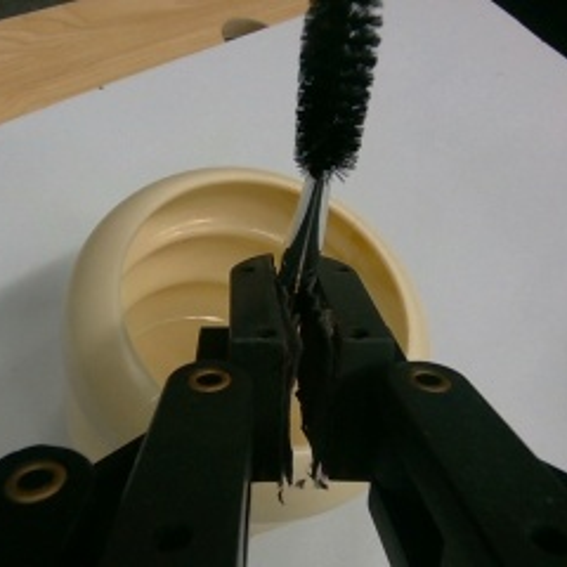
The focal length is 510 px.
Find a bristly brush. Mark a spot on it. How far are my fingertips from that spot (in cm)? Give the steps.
Where the fingertips would meet: pixel (284, 317), depth ≈ 11.4 cm
Bristly brush: pixel (327, 121), depth ≈ 8.5 cm
Forward = object depth − fingertip depth = 8.5 − 11.4 = -2.9 cm
Right of the fingertips ≈ 0.5 cm
Down from the fingertips ≈ -3.4 cm
Total distance = √(forward² + right² + down²) = √((-2.9)² + 0.5² + (-3.4)²) = 4.5 cm
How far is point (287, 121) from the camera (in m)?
0.32
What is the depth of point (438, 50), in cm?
41.2
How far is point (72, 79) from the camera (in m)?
0.32
